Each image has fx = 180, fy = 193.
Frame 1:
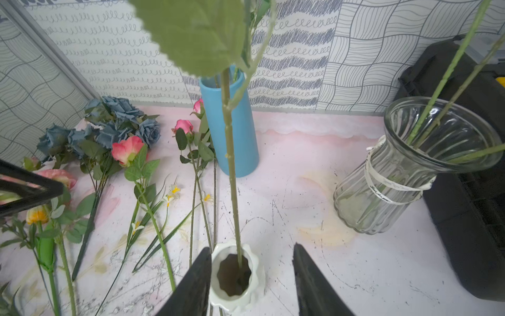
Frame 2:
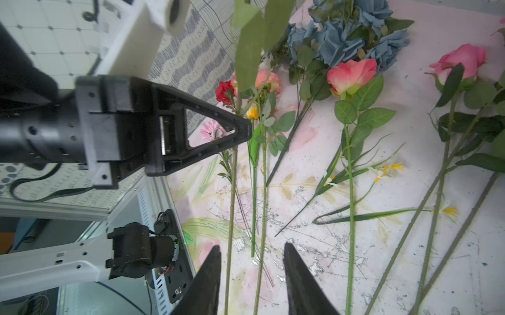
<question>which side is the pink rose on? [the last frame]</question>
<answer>right</answer>
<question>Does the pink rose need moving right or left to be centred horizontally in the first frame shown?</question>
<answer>right</answer>
